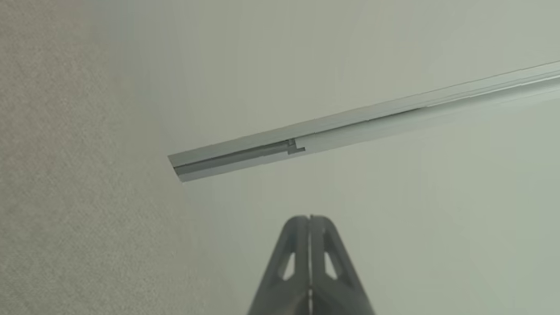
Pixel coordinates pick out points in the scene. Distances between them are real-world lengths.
Operator: Please determine how far apart the spot at (48,75) and the spot at (401,48) are.
Robot: 56.4 cm
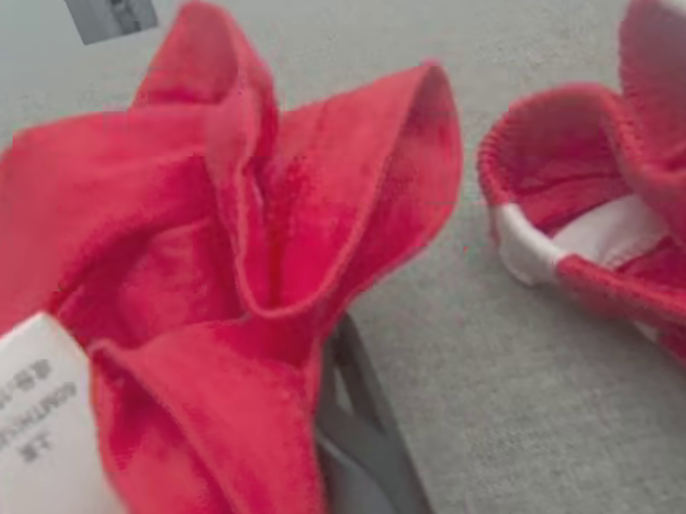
Operator: Please determine how far apart the spot at (110,145) and the spot at (519,326) are.
Robot: 9.0 cm
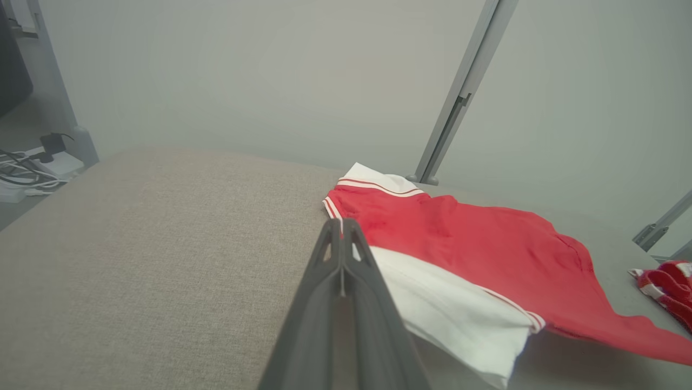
Operator: Please determine how far apart the spot at (362,127) and the spot at (116,357) are.
Robot: 67.5 cm
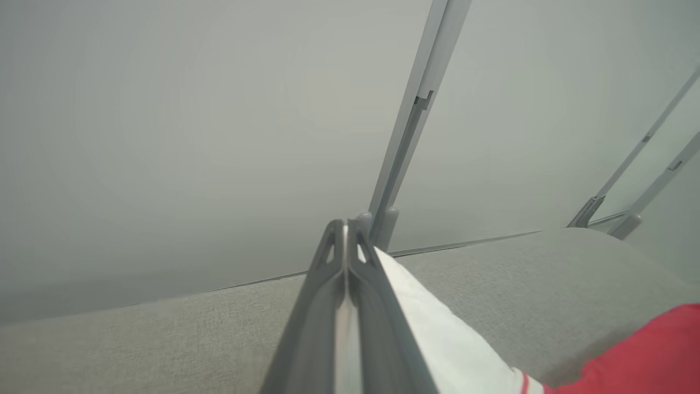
Operator: Please determine how far apart the spot at (476,235) and the spot at (361,197) are.
Robot: 48.9 cm
